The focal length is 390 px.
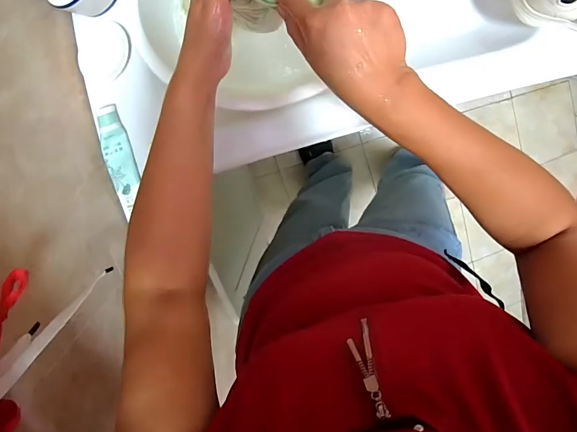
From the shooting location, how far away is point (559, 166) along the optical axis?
4.152ft

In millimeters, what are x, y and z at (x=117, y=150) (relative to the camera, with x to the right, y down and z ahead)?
(-254, -86, 523)

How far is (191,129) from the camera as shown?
1.132ft

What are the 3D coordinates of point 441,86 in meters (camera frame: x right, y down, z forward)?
(0.217, -0.183, 0.497)

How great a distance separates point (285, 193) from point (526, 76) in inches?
35.78

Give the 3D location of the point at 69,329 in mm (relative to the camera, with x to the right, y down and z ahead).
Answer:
(-254, 137, 380)

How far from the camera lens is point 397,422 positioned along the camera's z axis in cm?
21.5

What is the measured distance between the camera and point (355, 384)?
0.248 m

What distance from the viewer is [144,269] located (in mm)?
338

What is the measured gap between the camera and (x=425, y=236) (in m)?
0.581

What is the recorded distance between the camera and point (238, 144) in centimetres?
51.1

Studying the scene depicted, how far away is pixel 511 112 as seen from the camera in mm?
1200

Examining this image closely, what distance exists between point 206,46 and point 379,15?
156 mm

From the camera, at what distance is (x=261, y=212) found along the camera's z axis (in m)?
1.221

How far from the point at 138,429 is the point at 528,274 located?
354mm
